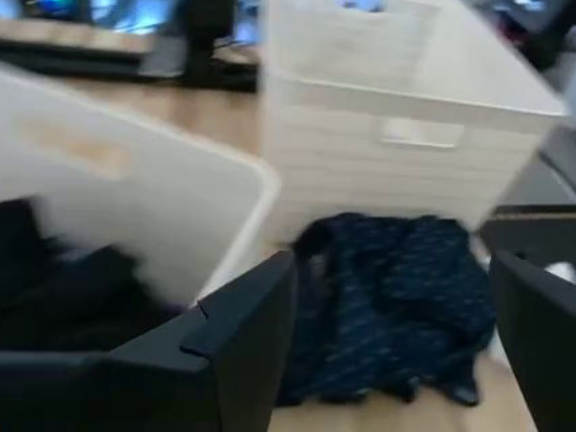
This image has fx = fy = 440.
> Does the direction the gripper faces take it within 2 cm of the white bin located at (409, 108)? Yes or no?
no
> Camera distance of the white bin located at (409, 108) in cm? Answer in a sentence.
In camera coordinates, the white bin located at (409, 108) has a depth of 40.4 cm.
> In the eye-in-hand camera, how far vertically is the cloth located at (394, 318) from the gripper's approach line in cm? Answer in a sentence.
The gripper's vertical error to the cloth located at (394, 318), expressed in its own frame, is 19.3 cm down.
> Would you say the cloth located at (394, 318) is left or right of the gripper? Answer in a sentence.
To center on the cloth located at (394, 318), the arm must translate right.
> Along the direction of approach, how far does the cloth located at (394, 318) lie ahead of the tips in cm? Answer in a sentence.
The approach depth from the fingertips to the cloth located at (394, 318) is about 24.7 cm.
